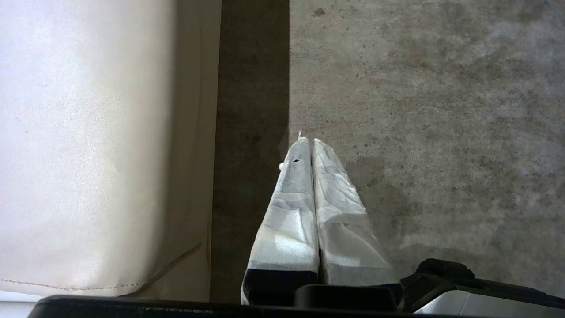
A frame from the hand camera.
the pale sofa at (88, 133) depth estimate = 185 mm.
pixel (254, 31)/pixel (67, 73) closer to camera = Pixel (67, 73).
closer to camera (pixel (127, 199) vs pixel (348, 38)) = Pixel (127, 199).
range to pixel (13, 134) = 178 mm.
camera-to-pixel (514, 85) distance = 655 mm.
pixel (373, 149) depth from viewpoint = 631 mm.
